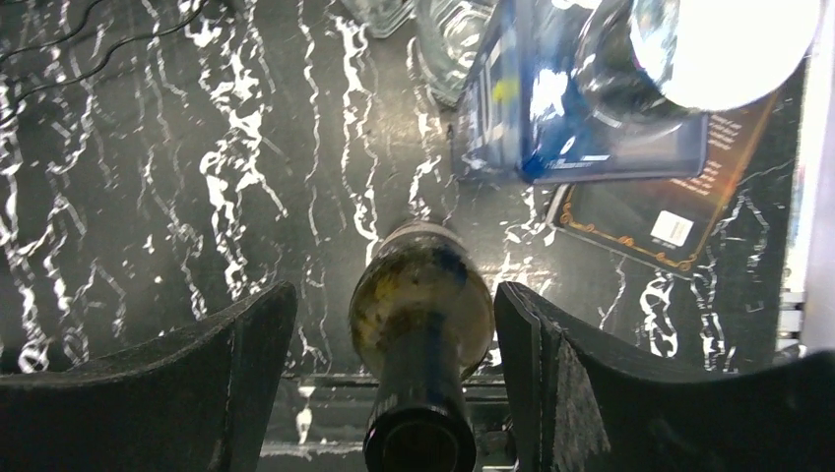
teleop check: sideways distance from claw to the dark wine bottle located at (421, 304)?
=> Right 1.0 cm.
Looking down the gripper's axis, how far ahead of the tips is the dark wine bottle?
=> 1.4 cm.
